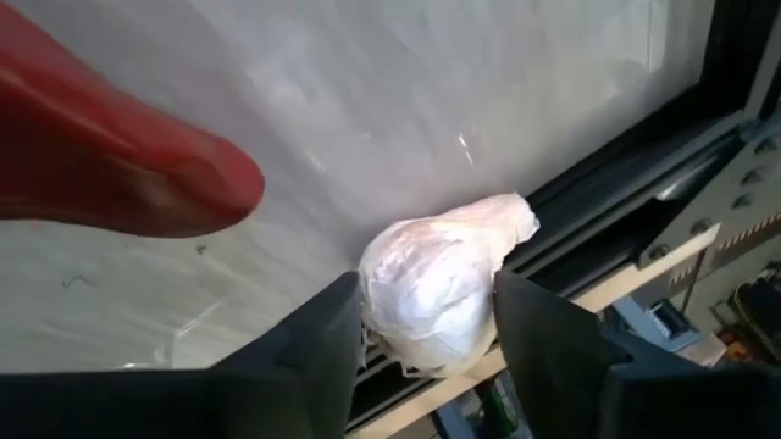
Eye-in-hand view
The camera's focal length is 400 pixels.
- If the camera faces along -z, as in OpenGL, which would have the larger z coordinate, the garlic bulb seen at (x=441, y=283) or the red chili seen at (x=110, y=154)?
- The red chili
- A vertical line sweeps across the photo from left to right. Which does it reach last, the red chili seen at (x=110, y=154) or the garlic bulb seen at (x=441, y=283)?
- The garlic bulb
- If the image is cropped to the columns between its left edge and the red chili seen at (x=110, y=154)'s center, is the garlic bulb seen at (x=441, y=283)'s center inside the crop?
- No
